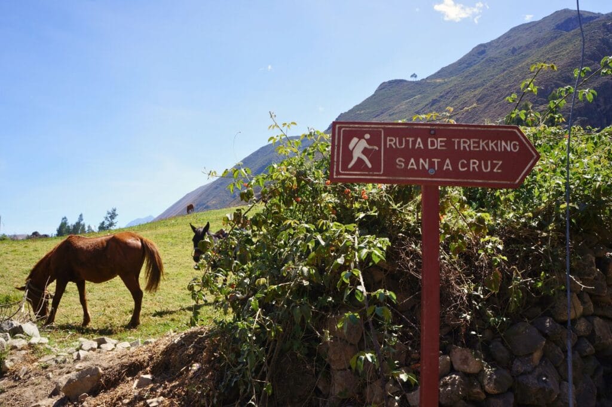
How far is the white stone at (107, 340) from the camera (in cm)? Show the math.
Edges: (97, 343), (117, 340)
Actual span ≈ 29.7 cm
Span in pixels = √((117 − 97)² + (343 − 340)²) = 20 px
Focal length ≈ 420 px
Distance from the camera = focal length × actual span ÷ span in pixels = 420 × 29.7 ÷ 20 = 623.7 cm
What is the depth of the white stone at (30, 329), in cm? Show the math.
Edges: (20, 325), (40, 336)
Actual span ≈ 36.6 cm
Span in pixels = √((40 − 20)² + (336 − 325)²) = 23 px
Distance from the camera = focal length × actual span ÷ span in pixels = 420 × 36.6 ÷ 23 = 668.3 cm
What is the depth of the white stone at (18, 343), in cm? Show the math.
Edges: (7, 345), (27, 343)
Actual span ≈ 30.1 cm
Span in pixels = √((27 − 7)² + (345 − 343)²) = 20 px
Distance from the camera = focal length × actual span ÷ span in pixels = 420 × 30.1 ÷ 20 = 632.1 cm
